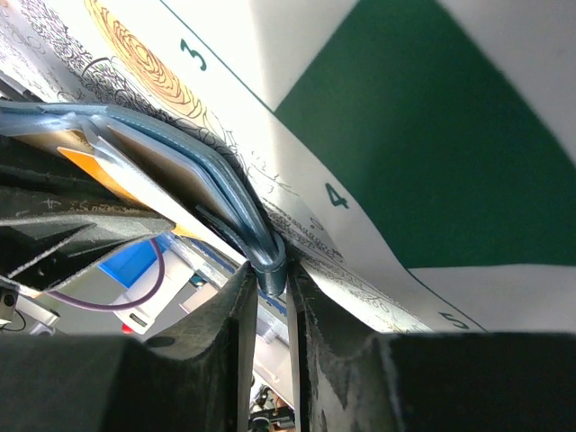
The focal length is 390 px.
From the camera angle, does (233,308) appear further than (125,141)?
No

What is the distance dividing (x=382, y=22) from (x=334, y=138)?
0.075ft

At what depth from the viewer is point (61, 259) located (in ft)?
0.628

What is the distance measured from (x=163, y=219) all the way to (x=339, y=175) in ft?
0.421

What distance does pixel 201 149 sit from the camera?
0.107 metres

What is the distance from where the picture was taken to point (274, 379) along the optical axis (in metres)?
0.562

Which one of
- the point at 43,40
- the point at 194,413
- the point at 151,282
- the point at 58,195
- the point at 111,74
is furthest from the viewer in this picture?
the point at 151,282

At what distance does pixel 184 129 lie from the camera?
114 millimetres

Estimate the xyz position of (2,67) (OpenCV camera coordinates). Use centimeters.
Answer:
(-25.0, -13.0, 32.8)

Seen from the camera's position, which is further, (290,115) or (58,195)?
(58,195)

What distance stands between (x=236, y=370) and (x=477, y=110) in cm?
7.2

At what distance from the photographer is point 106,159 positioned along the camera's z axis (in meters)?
0.140

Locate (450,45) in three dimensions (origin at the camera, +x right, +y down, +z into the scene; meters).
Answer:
(0.015, -0.015, 0.035)

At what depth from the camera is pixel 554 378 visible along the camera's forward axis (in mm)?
32

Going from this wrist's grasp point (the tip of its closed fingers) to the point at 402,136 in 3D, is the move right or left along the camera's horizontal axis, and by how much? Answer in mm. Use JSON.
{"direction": "right", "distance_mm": 21}

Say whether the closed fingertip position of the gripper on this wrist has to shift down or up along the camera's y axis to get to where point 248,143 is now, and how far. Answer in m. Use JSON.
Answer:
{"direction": "up", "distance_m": 0.036}

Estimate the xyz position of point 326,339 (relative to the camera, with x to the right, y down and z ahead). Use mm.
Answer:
(7, 24, 74)

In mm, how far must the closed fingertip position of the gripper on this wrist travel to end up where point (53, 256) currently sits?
119

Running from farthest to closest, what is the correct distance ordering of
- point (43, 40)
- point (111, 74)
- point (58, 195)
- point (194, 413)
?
point (58, 195) > point (43, 40) > point (111, 74) > point (194, 413)

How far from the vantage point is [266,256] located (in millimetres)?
130

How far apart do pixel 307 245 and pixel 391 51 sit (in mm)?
83

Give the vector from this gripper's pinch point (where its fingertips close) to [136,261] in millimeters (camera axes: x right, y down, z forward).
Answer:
(-308, 74, 641)

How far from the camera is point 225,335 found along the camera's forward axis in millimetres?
79

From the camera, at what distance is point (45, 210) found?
157mm

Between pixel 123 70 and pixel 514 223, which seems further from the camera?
pixel 123 70

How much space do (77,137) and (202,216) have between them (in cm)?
5.4

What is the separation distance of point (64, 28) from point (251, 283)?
0.328 feet
